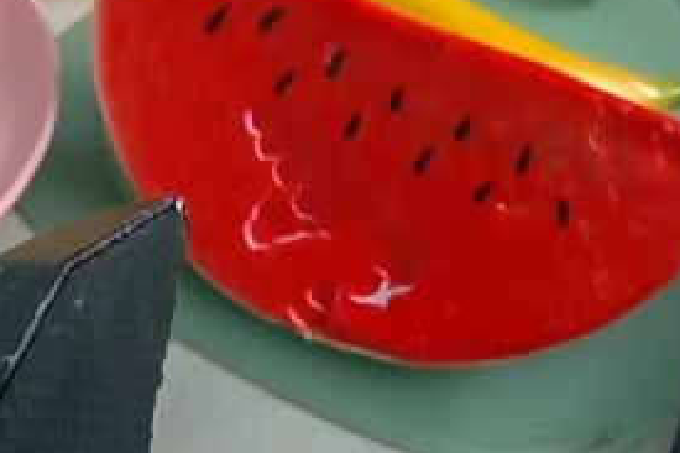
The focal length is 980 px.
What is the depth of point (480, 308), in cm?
21.0
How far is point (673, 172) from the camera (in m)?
0.201
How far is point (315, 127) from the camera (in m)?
0.211
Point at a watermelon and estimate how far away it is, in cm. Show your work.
Pixel: (406, 191)
Endpoints: (98, 55), (648, 296)
Apparent size = √((648 - 98)² + (296 - 55)²) = 600 px
Actual size ≈ 13.2 cm
Distance from the camera = focal length × actual size / apparent size = 980 × 13.2 / 600 = 21.6 cm
